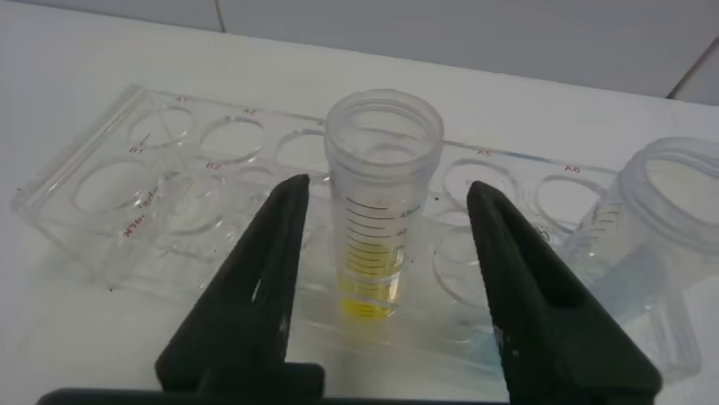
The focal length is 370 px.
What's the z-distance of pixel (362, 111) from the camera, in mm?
100 millimeters.
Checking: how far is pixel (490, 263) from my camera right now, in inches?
4.0 inches.
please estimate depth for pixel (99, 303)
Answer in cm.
18.8 centimeters.
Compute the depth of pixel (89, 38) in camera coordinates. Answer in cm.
34.4 centimeters.
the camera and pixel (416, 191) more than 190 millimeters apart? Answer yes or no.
No.
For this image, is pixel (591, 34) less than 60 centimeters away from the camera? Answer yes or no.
Yes.
